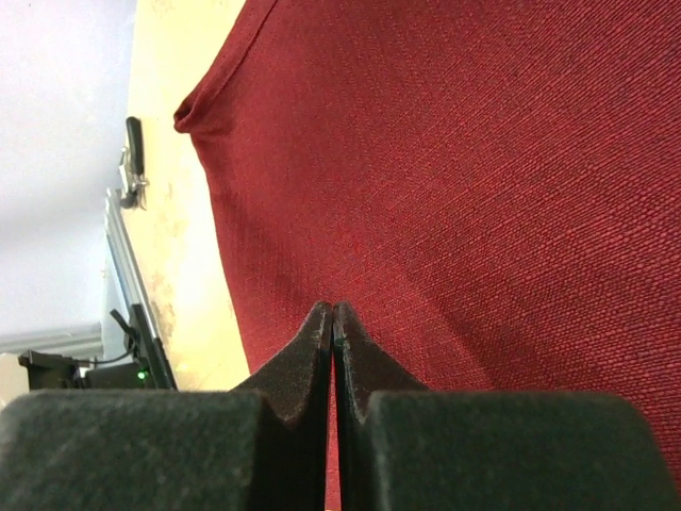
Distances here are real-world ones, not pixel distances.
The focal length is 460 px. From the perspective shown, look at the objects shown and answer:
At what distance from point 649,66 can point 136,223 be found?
0.54 metres

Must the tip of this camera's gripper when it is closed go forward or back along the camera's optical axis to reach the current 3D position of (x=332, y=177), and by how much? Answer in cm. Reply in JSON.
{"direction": "forward", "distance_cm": 5.1}

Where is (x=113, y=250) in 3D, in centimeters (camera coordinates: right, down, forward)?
(-32.0, -0.7, 64.7)

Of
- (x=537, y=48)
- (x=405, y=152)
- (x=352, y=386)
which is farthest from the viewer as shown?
(x=405, y=152)

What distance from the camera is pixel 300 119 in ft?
0.72

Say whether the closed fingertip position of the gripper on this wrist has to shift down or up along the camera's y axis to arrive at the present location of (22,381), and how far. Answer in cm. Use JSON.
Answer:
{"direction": "down", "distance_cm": 9.3}

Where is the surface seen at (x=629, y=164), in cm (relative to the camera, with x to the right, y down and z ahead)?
(6.6, -2.1, 10.6)

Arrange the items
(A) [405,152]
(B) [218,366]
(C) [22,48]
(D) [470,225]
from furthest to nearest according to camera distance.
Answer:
(C) [22,48] → (B) [218,366] → (A) [405,152] → (D) [470,225]

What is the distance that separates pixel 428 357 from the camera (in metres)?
0.16

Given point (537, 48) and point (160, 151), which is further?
point (160, 151)

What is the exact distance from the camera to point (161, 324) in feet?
1.59

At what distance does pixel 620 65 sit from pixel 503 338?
0.07 metres

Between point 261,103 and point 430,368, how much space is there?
16.8 centimetres

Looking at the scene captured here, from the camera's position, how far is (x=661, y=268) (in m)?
0.10

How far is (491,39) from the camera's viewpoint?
0.13m

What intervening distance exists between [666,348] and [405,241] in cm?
8.5

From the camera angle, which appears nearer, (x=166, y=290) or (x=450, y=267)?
(x=450, y=267)

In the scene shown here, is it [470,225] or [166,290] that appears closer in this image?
[470,225]

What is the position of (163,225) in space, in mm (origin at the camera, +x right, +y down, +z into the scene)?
(-172, -29, 448)

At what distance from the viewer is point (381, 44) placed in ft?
0.55

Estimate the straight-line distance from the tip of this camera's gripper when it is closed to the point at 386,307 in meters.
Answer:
0.03

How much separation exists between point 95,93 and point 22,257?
27.9 cm

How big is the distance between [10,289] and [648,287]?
0.81 m

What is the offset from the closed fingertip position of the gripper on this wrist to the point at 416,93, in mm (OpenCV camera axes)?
(28, -73, 8)

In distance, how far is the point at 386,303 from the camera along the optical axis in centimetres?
17.6

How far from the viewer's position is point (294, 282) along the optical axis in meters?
0.22

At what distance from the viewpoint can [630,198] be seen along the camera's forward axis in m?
0.11
